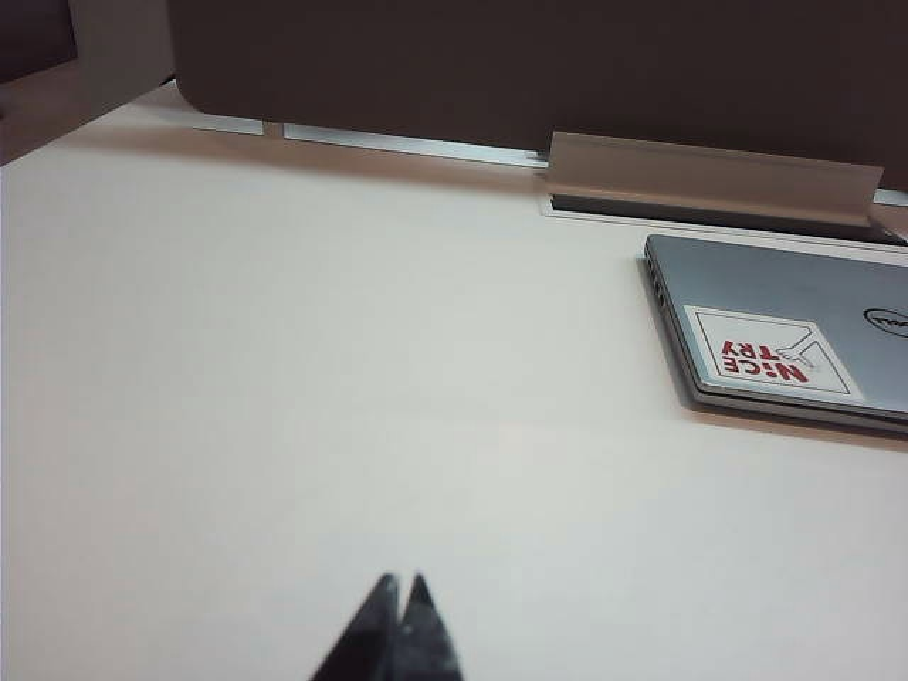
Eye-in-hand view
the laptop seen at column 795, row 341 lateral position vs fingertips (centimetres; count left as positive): -22.5
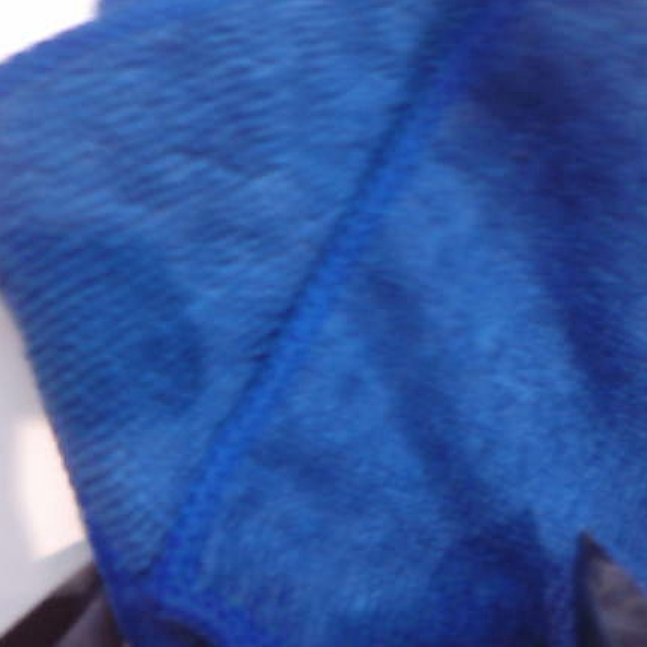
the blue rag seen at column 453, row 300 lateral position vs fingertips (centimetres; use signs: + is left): -1.5
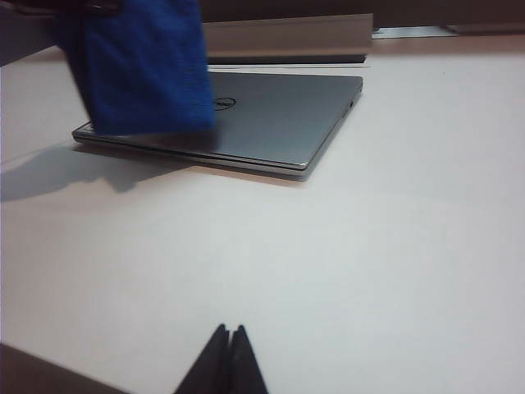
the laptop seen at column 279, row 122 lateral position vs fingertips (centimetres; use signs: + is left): -1.6
